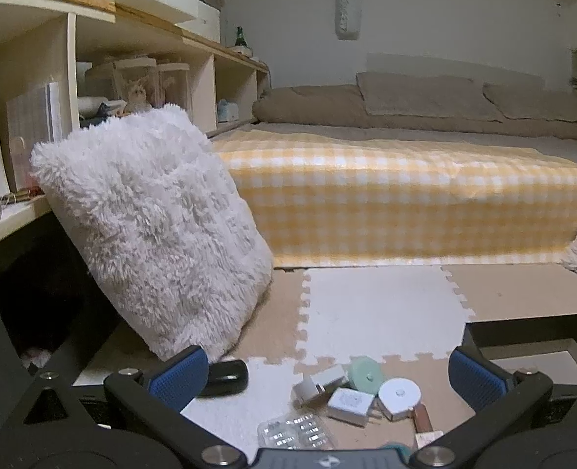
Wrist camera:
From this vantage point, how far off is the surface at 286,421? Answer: 37 cm
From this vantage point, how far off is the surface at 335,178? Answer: 66 cm
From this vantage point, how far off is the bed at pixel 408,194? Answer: 65 cm
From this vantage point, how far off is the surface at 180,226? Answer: 46 cm
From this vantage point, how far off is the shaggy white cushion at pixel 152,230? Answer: 42 cm
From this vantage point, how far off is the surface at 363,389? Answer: 39 cm
